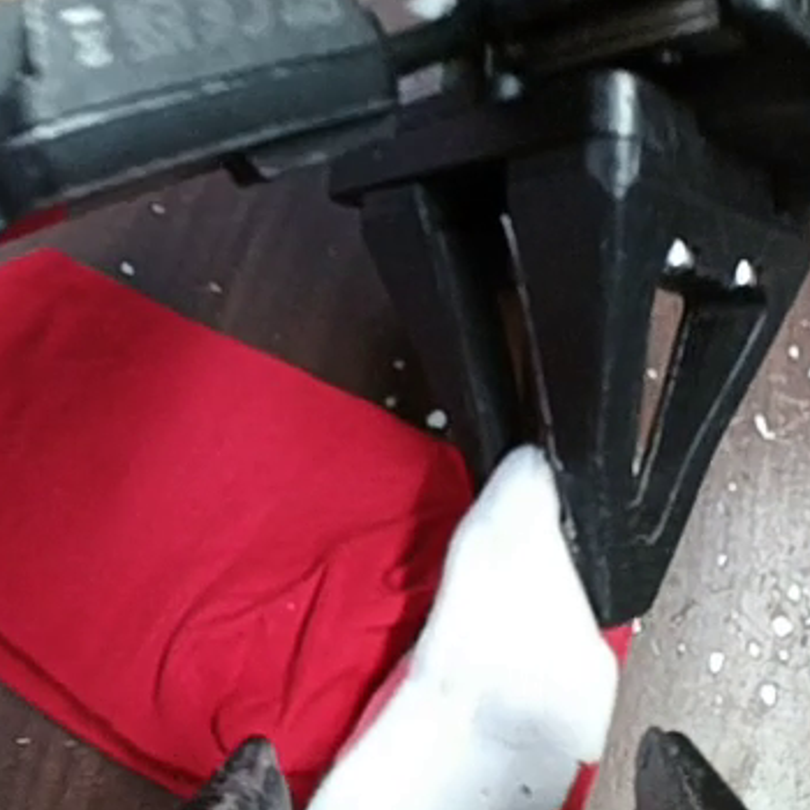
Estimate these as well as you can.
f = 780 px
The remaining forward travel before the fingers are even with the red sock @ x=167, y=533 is 51 mm.
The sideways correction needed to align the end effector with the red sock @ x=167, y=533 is 57 mm left.
